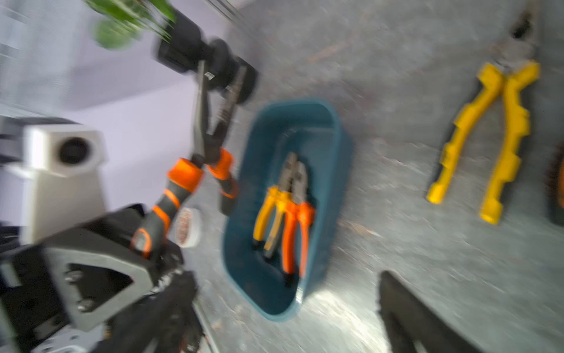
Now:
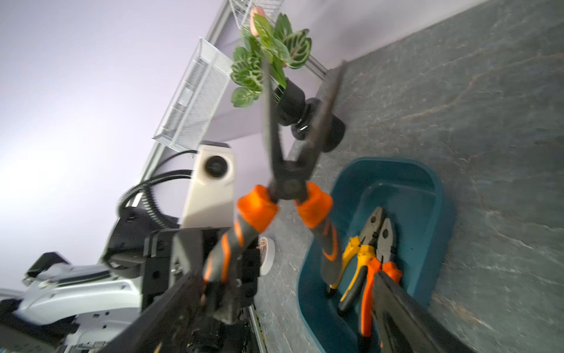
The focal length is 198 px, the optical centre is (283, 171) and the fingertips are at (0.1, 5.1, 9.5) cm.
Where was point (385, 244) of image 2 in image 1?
[300, 187]
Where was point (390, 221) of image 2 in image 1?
[303, 164]
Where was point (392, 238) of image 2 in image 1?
[306, 180]
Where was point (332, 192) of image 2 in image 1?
[248, 146]
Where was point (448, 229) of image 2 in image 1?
[347, 160]
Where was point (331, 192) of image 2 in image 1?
[247, 145]
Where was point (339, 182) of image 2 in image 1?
[253, 134]
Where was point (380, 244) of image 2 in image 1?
[296, 188]
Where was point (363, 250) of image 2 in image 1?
[281, 197]
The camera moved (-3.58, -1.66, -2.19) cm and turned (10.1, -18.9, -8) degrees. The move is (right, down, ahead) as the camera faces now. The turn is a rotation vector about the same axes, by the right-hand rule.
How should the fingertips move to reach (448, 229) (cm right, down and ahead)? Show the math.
Same point in image 1: (347, 160)
Lens distortion: small
Without the rotation = (347, 160) rotated by (-10.1, 18.9, 8) degrees = (431, 213)
Parallax in x = 431 − 448 = -17 px
Pixels from centre = 431 − 283 = 148 px
Depth = (focal length × move right − pixels from centre × move ahead) / parallax = (198 × (-3.58) − 148 × (-2.19)) / (-17) = (-708.84 − (-324.12)) / (-17) = -384.72 / (-17) = 22.6 cm
Right of the camera ≈ 19.0 cm
Down from the camera ≈ 6.1 cm
From the fingertips = (right, down, depth) − fingertips = (19.0, 6.1, 22.6) − (0.1, 5.1, 9.5) = (18.9, 1.0, 13.1) cm
Between the fingers? no
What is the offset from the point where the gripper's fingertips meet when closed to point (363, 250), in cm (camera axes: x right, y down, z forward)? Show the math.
Same point in image 1: (281, 197)
Lens distortion: small
Without the rotation = (281, 197) rotated by (-10.1, 18.9, 8) degrees = (343, 241)
Parallax in x = 343 − 363 = -20 px
Pixels from centre = 343 − 283 = 60 px
Depth = (focal length × move right − pixels from centre × move ahead) / parallax = (198 × (-3.58) − 60 × (-2.19)) / (-20) = (-708.84 − (-131.4)) / (-20) = -577.44 / (-20) = 28.9 cm
Right of the camera ≈ 11.7 cm
Down from the camera ≈ 10.7 cm
From the fingertips = (right, down, depth) − fingertips = (11.7, 10.7, 28.9) − (0.1, 5.1, 9.5) = (11.6, 5.6, 19.4) cm
Between the fingers? no
